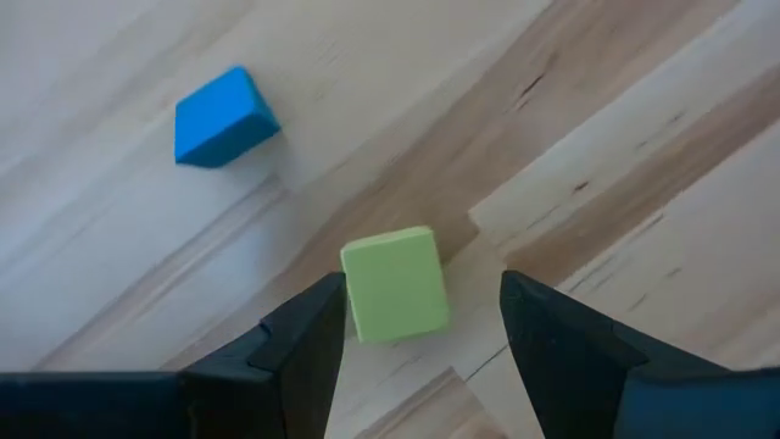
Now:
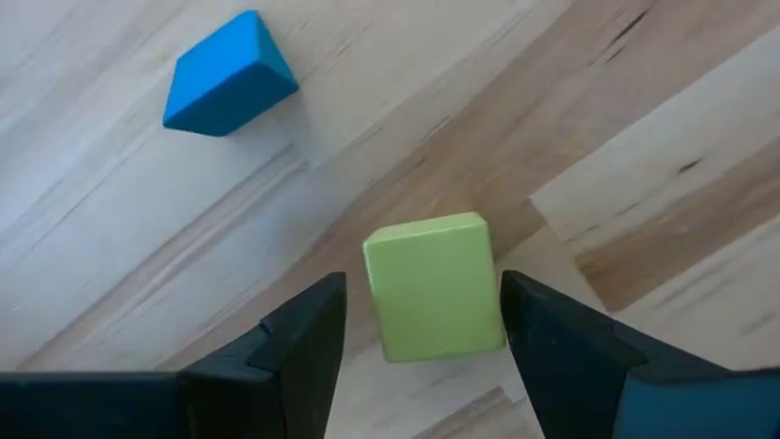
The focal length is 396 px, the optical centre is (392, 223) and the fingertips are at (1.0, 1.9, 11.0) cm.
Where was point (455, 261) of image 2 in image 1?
[412, 261]
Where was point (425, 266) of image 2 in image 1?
[390, 266]
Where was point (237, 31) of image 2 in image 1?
[230, 84]
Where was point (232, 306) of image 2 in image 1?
[224, 312]
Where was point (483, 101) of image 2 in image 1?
[429, 139]
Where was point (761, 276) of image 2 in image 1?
[637, 266]
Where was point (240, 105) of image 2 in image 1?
[236, 144]
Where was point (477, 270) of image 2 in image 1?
[429, 269]
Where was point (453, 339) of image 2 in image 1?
[413, 322]
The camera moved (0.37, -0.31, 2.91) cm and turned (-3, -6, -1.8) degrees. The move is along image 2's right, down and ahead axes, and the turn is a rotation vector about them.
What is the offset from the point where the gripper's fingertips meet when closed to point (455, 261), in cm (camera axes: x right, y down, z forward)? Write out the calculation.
Same point in image 1: (412, 261)
Lens distortion: small
With the camera's turn undone = (412, 261) rotated by (3, 6, 1.8) degrees = (453, 242)
Parallax in y = 242 - 261 = -19 px
Pixels from centre = 242 - 223 = 19 px
Depth = (focal length × move down - pixels from centre × move ahead) / parallax = (396 × (-0.31) - 19 × 2.91) / (-19) = (-122.76 - 55.29) / (-19) = -178.05 / (-19) = 9.4 cm
Right of the camera = (x - centre x) × depth / focal length = (455 - 392) × 9.4 / 396 = 1.5 cm
Down from the camera = (y - centre y) × depth / focal length = (261 - 223) × 9.4 / 396 = 0.9 cm
From the fingertips = (right, down, depth) - fingertips = (1.5, 0.9, 9.4) - (1.0, 1.9, 11.0) = (0.5, -1.0, -1.6) cm
Would the fingertips close on that exact spot? maybe
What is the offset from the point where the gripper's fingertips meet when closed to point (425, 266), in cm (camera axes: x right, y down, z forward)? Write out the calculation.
Same point in image 1: (390, 266)
Lens distortion: small
With the camera's turn undone = (390, 266) rotated by (3, 6, 1.8) degrees = (430, 246)
Parallax in y = 246 - 266 = -20 px
Pixels from centre = 246 - 223 = 23 px
Depth = (focal length × move down - pixels from centre × move ahead) / parallax = (396 × (-0.31) - 23 × 2.91) / (-20) = (-122.76 - 66.93) / (-20) = -189.69 / (-20) = 9.5 cm
Right of the camera = (x - centre x) × depth / focal length = (425 - 392) × 9.5 / 396 = 0.8 cm
Down from the camera = (y - centre y) × depth / focal length = (266 - 223) × 9.5 / 396 = 1.0 cm
From the fingertips = (right, down, depth) - fingertips = (0.8, 1.0, 9.5) - (1.0, 1.9, 11.0) = (-0.2, -0.9, -1.5) cm
Would the fingertips close on that exact spot? maybe
